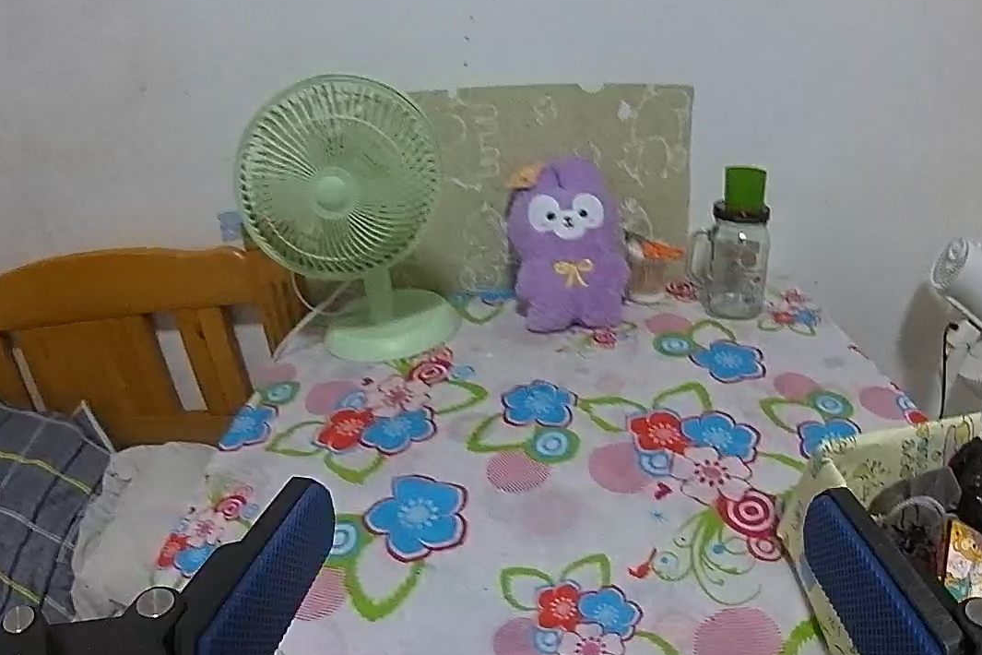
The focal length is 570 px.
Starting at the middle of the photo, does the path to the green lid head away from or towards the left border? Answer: away from
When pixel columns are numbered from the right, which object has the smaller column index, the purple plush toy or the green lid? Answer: the green lid
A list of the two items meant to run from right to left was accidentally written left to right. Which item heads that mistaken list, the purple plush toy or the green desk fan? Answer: the green desk fan
